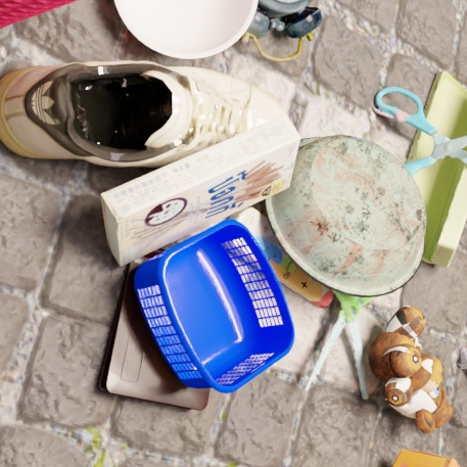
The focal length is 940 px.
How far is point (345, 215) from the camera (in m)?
0.78
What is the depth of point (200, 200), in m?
0.68
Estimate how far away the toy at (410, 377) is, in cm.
84.4
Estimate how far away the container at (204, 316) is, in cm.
71.0
